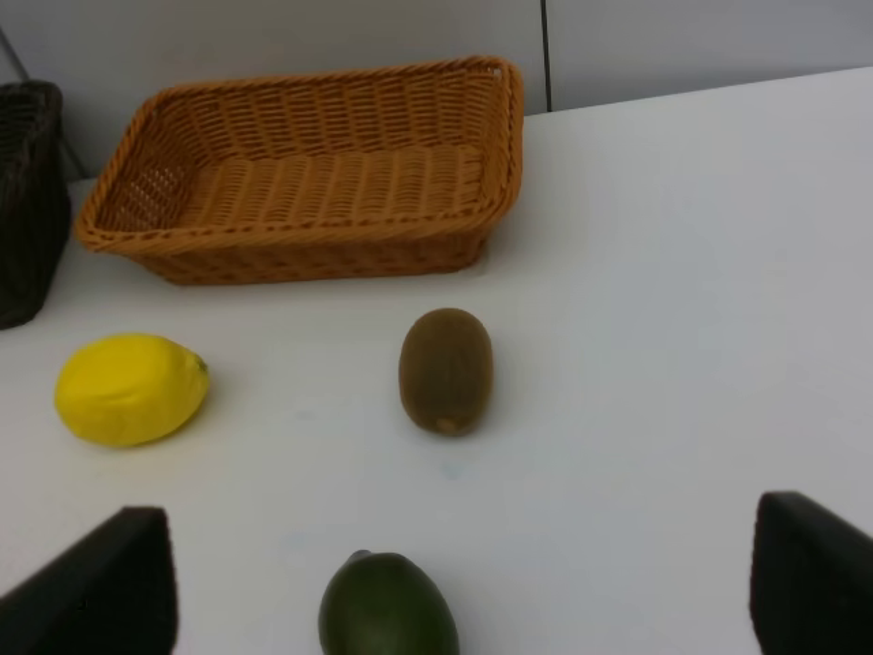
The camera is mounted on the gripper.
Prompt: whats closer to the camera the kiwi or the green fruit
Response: green fruit

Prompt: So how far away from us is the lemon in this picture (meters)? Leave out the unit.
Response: 0.45

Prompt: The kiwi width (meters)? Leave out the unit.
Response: 0.05

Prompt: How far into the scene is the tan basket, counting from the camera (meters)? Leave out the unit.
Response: 0.66

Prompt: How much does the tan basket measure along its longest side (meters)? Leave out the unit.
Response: 0.29

